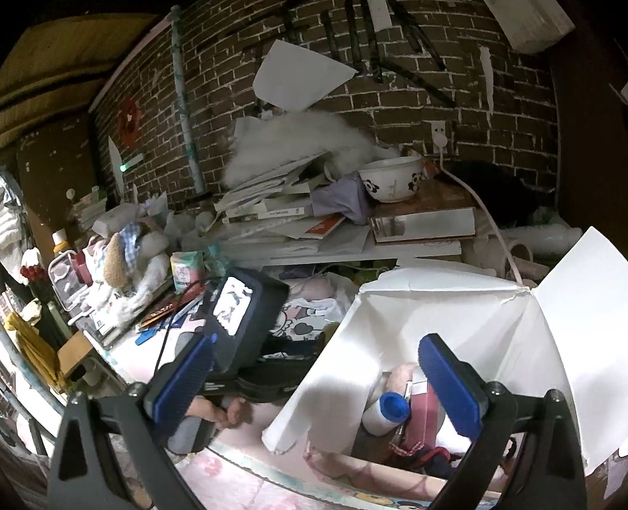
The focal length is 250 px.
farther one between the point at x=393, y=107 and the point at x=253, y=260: point at x=393, y=107
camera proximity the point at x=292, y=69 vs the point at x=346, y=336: point at x=346, y=336
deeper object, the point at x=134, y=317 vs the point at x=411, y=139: point at x=411, y=139
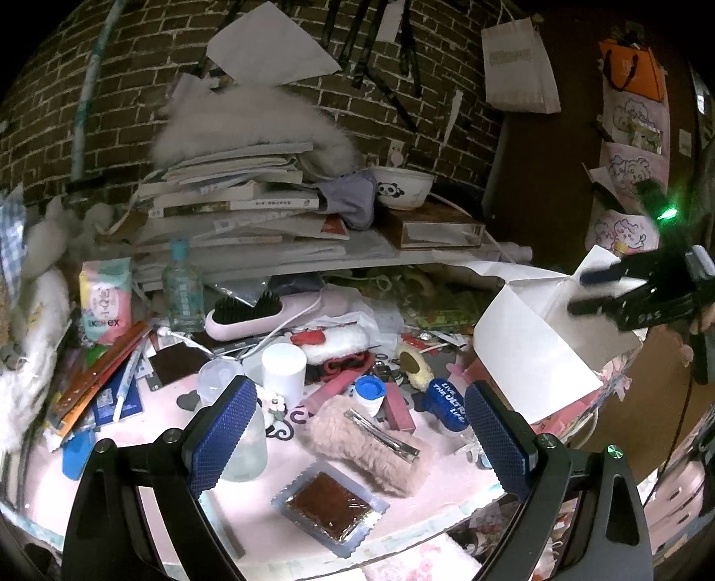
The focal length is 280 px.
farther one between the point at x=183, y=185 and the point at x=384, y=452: point at x=183, y=185
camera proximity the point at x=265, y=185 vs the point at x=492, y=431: point at x=492, y=431
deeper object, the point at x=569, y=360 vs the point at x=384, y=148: point at x=384, y=148
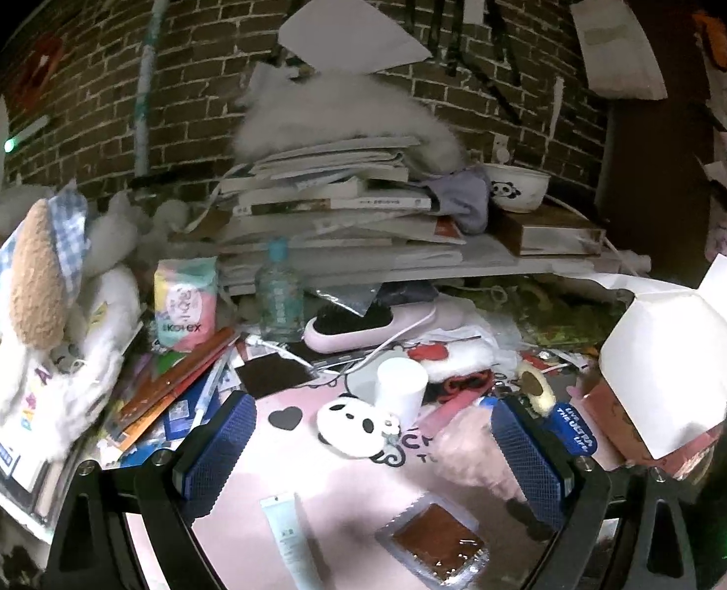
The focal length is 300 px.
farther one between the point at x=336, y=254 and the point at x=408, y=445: point at x=336, y=254
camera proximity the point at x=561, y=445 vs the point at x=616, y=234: point at x=561, y=445
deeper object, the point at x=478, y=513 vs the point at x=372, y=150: point at x=372, y=150
